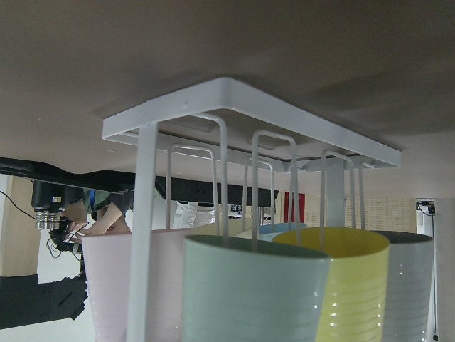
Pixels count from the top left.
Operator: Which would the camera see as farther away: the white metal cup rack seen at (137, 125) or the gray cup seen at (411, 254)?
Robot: The gray cup.
